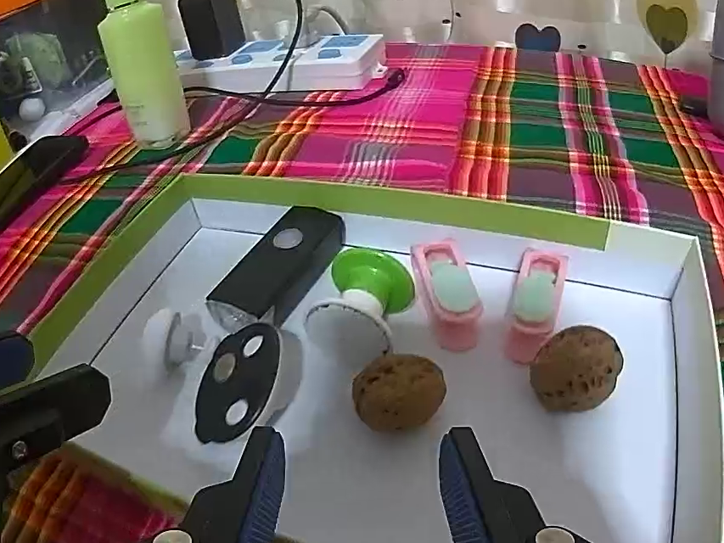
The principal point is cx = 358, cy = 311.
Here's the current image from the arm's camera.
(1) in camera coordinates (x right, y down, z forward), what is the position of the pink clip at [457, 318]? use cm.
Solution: [3.5, 0.2, 17.9]
